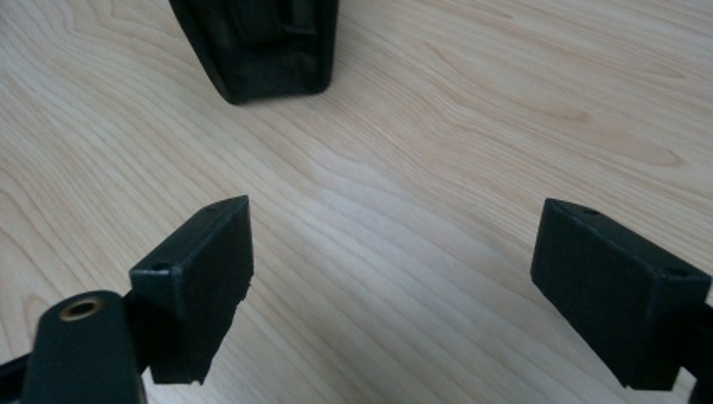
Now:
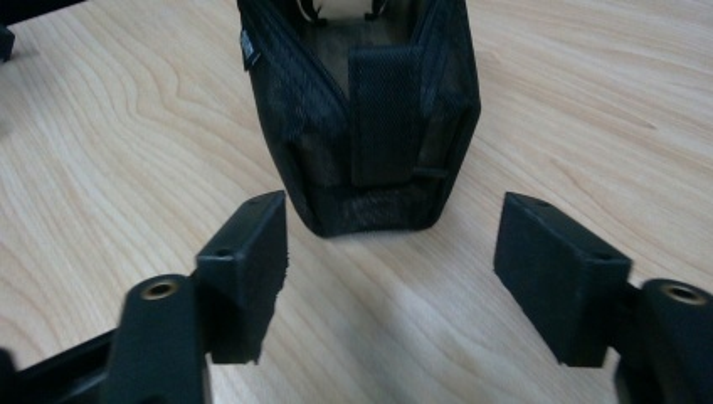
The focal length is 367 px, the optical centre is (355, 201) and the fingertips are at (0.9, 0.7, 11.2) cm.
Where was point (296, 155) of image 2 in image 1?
[195, 15]
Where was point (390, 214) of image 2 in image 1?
[284, 76]
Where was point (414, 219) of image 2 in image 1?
[305, 81]
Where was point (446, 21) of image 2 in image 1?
out of view
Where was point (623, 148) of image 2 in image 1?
[483, 32]
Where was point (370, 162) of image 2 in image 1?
[247, 15]
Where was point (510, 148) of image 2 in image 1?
[394, 37]
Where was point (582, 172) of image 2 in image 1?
[449, 50]
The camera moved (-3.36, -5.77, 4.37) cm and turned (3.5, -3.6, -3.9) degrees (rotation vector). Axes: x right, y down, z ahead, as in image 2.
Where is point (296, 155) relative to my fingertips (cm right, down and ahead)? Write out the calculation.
In image 1: (195, 15)
Lens distortion: small
With the camera's turn undone = (195, 15) rotated by (-3.5, 3.6, 3.9) degrees = (237, 37)
Shift in y = 37 − 155 = -118 px
Pixels from centre = 37 − 201 = -164 px
Depth = (focal length × move down − pixels from centre × move ahead) / shift = (367 × (-5.77) − (-164) × 4.37) / (-118) = (-2117.59 − (-716.68)) / (-118) = -1400.91 / (-118) = 11.9 cm
Right of the camera = (x − centre x) × depth / focal length = (296 − 355) × 11.9 / 367 = -1.9 cm
Down from the camera = (y − centre y) × depth / focal length = (155 − 201) × 11.9 / 367 = -1.5 cm
Offset = (right, down, depth) − fingertips = (-1.9, -1.5, 11.9) − (0.9, 0.7, 11.2) = (-2.8, -2.2, 0.7) cm
Between the fingers? no
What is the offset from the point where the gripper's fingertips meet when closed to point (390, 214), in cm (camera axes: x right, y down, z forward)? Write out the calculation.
In image 1: (284, 76)
Lens distortion: small
With the camera's turn undone = (284, 76) rotated by (-3.5, 3.6, 3.9) degrees = (316, 98)
Shift in y = 98 − 214 = -116 px
Pixels from centre = 98 − 201 = -103 px
Depth = (focal length × move down − pixels from centre × move ahead) / shift = (367 × (-5.77) − (-103) × 4.37) / (-116) = (-2117.59 − (-450.11)) / (-116) = -1667.48 / (-116) = 14.4 cm
Right of the camera = (x − centre x) × depth / focal length = (390 − 355) × 14.4 / 367 = 1.4 cm
Down from the camera = (y − centre y) × depth / focal length = (214 − 201) × 14.4 / 367 = 0.5 cm
Offset = (right, down, depth) − fingertips = (1.4, 0.5, 14.4) − (0.9, 0.7, 11.2) = (0.5, -0.2, 3.2) cm
Between the fingers? no
